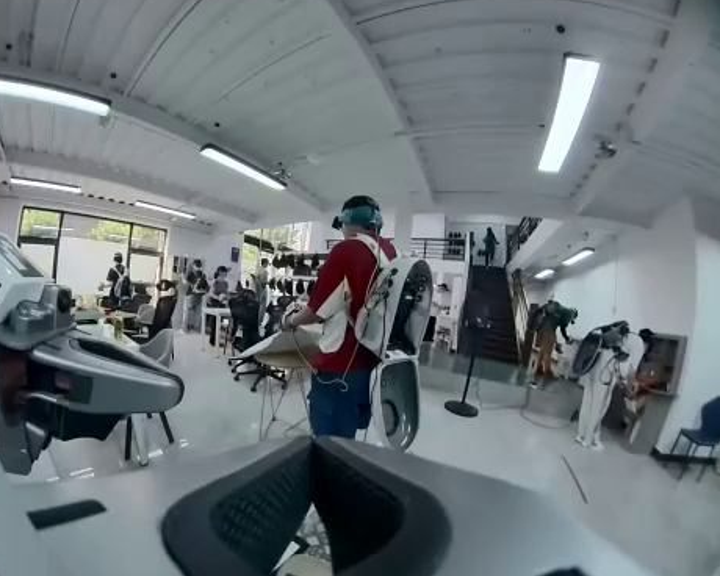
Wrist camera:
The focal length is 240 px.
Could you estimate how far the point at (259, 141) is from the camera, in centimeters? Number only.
241.1
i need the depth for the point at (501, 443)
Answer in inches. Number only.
71.8
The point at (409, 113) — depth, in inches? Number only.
77.5
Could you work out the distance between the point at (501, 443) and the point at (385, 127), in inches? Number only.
126.8
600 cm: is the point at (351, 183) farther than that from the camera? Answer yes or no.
no
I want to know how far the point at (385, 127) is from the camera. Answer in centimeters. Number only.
219.4
